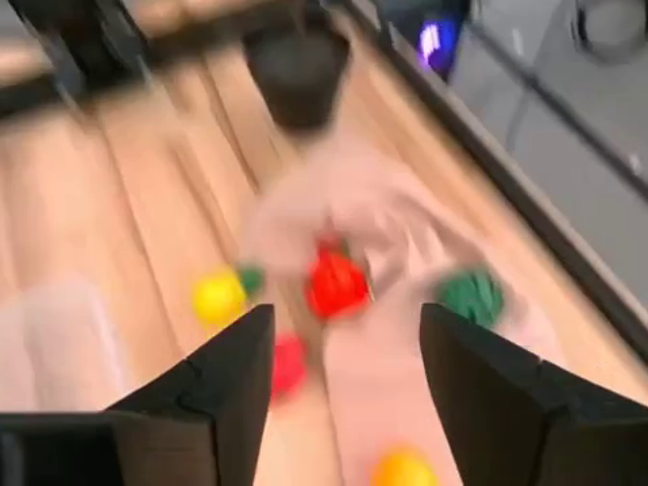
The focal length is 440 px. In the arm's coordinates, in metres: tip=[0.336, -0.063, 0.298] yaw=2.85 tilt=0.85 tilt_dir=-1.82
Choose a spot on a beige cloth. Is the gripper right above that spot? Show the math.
Beige cloth: at (353, 193)
Where the gripper would land: (340, 434)
Offset right in the picture: about 0.019 m
Offset up in the picture: about 0.242 m
Picture right, in the arm's axes = (cos(yaw), sin(yaw)) = (cos(2.85), sin(2.85)) = (-0.958, 0.287)
Picture up, in the arm's axes = (-sin(yaw), cos(yaw)) = (-0.287, -0.958)
Move = offset right * picture right + offset up * picture up = 0.019 * (-0.958, 0.287) + 0.242 * (-0.287, -0.958) = (-0.088, -0.226) m
New position = tip + move = (0.336, -0.063) + (-0.088, -0.226) = (0.248, -0.289) m
Distance to move = sqrt((-0.088)^2 + (-0.226)^2) = 0.243 m
Lined up (within 0.02 m)? 0.243 >= 0.02, so no
